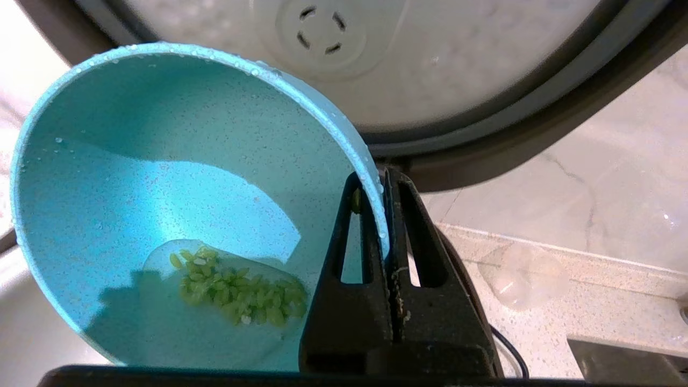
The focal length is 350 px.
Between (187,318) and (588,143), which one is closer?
(187,318)

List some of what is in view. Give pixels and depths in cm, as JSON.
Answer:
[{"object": "teal-blue bowl", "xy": [161, 178], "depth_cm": 16.5}]

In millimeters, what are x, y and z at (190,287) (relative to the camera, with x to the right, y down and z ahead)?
(-78, 46, 171)

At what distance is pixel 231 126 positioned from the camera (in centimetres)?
15.0

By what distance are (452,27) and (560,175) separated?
295 mm

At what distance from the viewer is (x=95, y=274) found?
15.0cm

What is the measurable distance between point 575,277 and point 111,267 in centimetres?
52.6

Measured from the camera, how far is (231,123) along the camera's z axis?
148 millimetres

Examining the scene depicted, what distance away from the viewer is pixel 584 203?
39.7 centimetres

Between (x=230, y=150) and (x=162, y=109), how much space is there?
0.107ft

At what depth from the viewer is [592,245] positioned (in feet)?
1.428

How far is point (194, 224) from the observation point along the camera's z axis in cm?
17.8

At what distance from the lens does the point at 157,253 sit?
0.567ft

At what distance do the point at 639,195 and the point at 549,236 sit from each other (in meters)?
0.102

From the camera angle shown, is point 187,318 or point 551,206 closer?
point 187,318

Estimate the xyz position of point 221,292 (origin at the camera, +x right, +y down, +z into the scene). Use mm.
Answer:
(-62, 49, 173)

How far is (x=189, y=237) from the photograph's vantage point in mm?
179
